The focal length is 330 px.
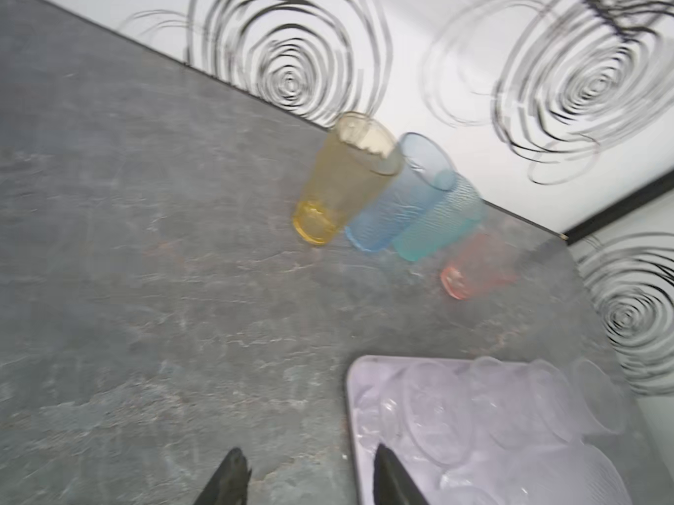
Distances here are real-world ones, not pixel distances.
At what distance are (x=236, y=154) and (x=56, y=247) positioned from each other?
0.234 m

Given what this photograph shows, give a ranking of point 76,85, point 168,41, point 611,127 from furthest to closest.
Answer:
point 611,127 → point 168,41 → point 76,85

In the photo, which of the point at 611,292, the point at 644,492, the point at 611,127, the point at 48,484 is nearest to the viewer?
the point at 48,484

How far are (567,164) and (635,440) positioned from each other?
0.486 meters

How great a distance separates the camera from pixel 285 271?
0.394 meters

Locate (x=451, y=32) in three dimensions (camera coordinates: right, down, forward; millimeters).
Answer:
(167, -304, 530)

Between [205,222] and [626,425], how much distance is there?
2.465 feet

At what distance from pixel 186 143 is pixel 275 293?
21.5cm

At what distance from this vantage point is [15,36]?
0.366 m

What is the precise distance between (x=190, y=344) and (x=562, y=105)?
69.8cm

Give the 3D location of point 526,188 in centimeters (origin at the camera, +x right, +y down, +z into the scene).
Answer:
(40.6, -12.7, 76.4)

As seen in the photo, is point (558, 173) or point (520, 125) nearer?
point (520, 125)

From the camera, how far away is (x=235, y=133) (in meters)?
0.466

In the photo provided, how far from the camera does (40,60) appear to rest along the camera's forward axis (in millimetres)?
367

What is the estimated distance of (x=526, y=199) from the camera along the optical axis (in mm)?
790

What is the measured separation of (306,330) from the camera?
1.211 feet

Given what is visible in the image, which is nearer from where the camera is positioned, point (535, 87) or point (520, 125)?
point (535, 87)

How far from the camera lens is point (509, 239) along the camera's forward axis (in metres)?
0.711

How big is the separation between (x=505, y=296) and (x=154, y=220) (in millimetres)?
563

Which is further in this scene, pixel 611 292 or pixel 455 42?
pixel 611 292

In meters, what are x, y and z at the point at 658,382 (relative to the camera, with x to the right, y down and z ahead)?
(0.619, 0.238, 0.679)

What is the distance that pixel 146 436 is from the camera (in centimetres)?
24.8

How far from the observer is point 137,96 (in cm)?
41.2
